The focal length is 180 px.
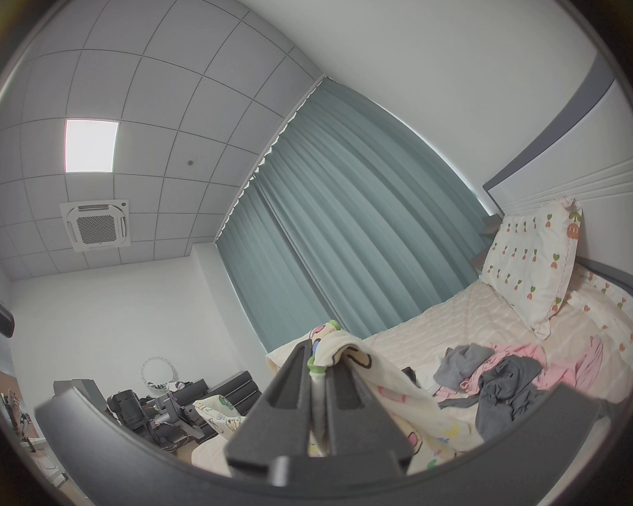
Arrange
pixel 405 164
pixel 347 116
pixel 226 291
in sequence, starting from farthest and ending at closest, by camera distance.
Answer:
1. pixel 226 291
2. pixel 347 116
3. pixel 405 164

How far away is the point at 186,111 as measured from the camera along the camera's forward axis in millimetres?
1144

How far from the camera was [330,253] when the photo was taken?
5.933ft

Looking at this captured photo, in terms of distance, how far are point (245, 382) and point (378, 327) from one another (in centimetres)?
213.1

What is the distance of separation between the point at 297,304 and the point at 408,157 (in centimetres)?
197.8

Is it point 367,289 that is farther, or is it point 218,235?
point 218,235

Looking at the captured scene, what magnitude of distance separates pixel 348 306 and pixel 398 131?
174.2 cm

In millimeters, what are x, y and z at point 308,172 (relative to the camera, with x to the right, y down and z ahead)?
(-92, -898, 1853)

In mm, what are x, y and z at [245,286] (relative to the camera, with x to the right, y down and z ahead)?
(-1169, 561, 2751)

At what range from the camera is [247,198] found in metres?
2.503

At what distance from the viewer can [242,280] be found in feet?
9.125

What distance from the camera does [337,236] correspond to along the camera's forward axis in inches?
68.37

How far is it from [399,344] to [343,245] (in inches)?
40.67

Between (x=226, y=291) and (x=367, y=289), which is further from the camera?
(x=226, y=291)

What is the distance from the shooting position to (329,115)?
1612 millimetres

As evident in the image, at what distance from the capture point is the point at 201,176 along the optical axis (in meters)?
1.904

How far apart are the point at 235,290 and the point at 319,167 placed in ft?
8.124

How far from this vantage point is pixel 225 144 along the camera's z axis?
175.1cm

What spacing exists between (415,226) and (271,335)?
8.063ft

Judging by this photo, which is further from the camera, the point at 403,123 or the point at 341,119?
the point at 341,119

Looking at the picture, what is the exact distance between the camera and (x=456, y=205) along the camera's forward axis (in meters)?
1.142

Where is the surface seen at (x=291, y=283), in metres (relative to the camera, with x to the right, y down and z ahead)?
(-0.307, 0.378, 2.155)

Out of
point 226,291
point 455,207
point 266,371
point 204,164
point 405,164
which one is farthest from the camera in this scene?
point 226,291
